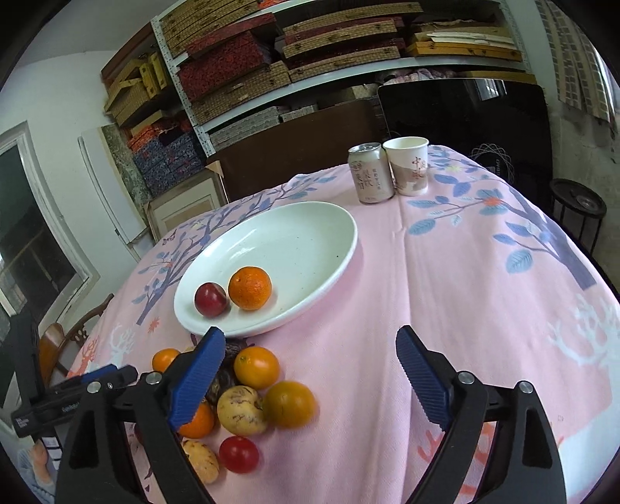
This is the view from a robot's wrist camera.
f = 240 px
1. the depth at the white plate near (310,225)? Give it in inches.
14.2 in
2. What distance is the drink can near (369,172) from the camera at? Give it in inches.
13.4 in
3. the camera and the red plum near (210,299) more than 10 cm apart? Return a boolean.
true
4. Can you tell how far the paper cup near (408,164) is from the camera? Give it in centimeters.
31.3 cm
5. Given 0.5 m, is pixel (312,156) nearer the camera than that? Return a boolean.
false
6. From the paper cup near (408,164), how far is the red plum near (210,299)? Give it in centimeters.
32.5 cm
